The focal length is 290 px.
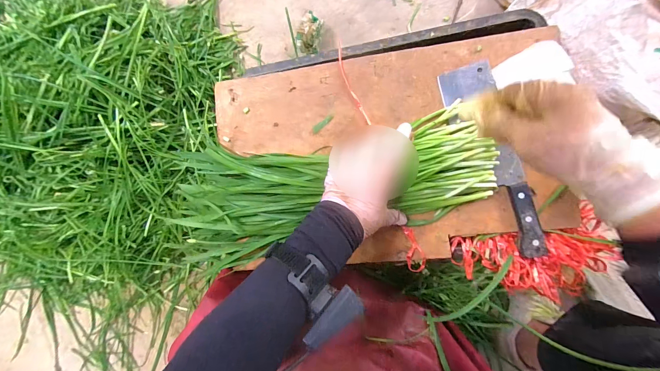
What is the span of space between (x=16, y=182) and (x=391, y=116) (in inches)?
33.33

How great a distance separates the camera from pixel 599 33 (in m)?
0.371

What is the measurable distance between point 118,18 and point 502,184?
0.927 meters

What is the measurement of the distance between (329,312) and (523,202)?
0.291m

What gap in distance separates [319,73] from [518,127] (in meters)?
0.288

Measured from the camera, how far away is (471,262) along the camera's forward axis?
0.396 m

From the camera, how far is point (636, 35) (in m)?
0.369

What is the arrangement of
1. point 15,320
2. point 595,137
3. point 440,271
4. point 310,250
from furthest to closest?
1. point 15,320
2. point 440,271
3. point 310,250
4. point 595,137

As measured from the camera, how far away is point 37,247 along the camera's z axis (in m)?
0.678

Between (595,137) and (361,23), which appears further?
(361,23)

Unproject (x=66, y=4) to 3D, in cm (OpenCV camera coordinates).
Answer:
(-64.6, -44.5, 70.8)

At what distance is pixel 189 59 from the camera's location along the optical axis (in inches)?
27.94

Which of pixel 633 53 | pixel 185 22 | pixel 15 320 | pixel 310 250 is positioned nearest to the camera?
pixel 310 250

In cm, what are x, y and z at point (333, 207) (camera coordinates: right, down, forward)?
(0.5, 2.5, 32.5)

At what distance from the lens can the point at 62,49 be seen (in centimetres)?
66.6

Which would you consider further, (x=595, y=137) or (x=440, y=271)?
(x=440, y=271)

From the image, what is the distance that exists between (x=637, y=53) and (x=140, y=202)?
0.948 meters

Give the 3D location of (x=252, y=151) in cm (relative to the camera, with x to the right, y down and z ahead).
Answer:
(-12.2, -5.3, 45.2)

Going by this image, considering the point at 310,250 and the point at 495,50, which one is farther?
the point at 495,50

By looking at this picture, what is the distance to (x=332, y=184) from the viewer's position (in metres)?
0.355

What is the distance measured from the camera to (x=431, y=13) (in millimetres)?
689

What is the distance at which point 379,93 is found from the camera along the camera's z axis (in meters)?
0.421

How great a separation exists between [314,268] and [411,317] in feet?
1.010
